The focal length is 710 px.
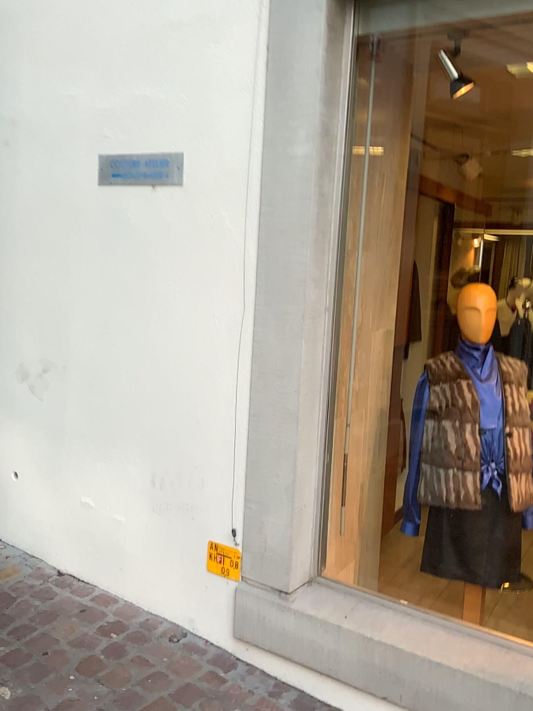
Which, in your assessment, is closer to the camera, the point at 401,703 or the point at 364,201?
the point at 401,703

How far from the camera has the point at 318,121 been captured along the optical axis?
7.00 ft

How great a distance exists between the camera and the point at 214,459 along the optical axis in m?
2.45

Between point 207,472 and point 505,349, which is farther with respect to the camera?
point 505,349

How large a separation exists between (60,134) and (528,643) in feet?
7.80

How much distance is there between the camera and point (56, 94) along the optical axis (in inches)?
107

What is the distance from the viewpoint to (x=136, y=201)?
2541 mm

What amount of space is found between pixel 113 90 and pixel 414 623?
6.74 ft

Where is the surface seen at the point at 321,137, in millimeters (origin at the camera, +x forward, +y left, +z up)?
(2154, -166, 661)

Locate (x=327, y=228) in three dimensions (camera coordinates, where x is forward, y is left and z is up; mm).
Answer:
(2232, -193, 400)

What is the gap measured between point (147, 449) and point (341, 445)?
0.71 m

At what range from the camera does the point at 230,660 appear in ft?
7.88

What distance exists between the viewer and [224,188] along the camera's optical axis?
2332 mm

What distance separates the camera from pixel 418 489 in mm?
2671

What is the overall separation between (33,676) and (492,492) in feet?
5.46

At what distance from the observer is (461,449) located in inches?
102

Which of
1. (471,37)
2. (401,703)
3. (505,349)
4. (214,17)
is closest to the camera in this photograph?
(401,703)

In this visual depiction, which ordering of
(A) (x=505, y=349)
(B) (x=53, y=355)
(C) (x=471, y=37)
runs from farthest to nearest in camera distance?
(A) (x=505, y=349) → (B) (x=53, y=355) → (C) (x=471, y=37)

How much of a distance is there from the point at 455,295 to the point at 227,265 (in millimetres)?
876

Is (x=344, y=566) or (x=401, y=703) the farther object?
(x=344, y=566)

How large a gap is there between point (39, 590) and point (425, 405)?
161cm

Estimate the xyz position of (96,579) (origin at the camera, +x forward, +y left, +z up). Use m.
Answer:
(2.79, 0.66, -0.87)

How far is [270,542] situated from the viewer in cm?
233
